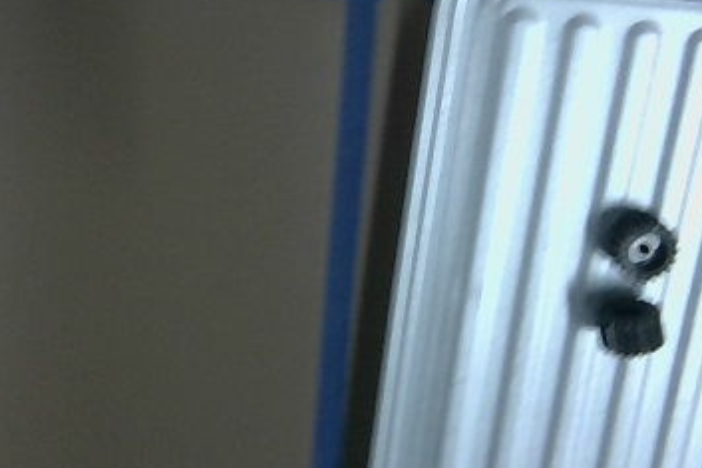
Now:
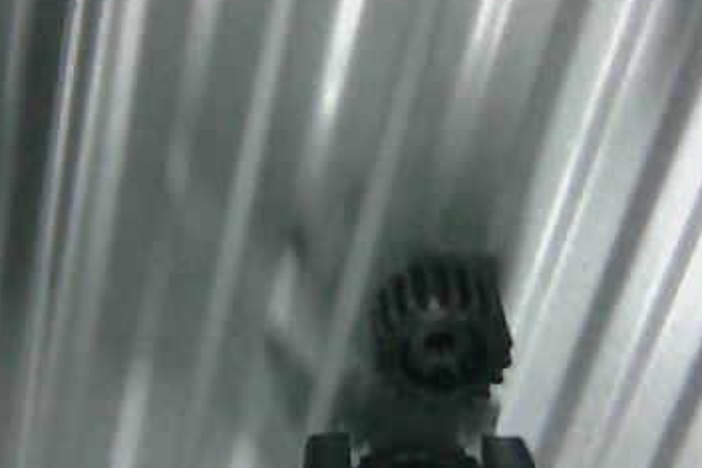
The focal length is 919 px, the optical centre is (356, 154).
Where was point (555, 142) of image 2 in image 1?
[680, 148]
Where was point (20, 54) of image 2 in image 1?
[441, 138]
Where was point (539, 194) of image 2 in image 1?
[676, 173]
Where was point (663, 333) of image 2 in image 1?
out of view
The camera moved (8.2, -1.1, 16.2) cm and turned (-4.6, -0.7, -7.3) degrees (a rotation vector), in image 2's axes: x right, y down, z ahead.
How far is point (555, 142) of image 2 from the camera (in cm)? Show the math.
Same point in image 1: (680, 148)
Lens distortion: small
Without the rotation = (680, 148) rotated by (4.6, 0.7, 7.3) degrees = (696, 116)
Shift in x = 696 - 555 = 141 px
Pixels from centre = 696 - 356 = 340 px
Depth = (focal length · move right - pixels from centre · move ahead) / shift = (919 · 8.2 - 340 · 16.2) / 141 = (7535.8 - 5508) / 141 = 2027.8 / 141 = 14.4 cm
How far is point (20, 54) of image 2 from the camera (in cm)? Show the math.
Same point in image 1: (441, 138)
Lens distortion: small
Without the rotation = (441, 138) rotated by (4.6, 0.7, 7.3) degrees = (459, 76)
Shift in x = 459 - 20 = 439 px
Pixels from centre = 459 - 356 = 103 px
Depth = (focal length · move right - pixels from centre · move ahead) / shift = (919 · 8.2 - 103 · 16.2) / 439 = (7535.8 - 1668.6) / 439 = 5867.2 / 439 = 13.4 cm
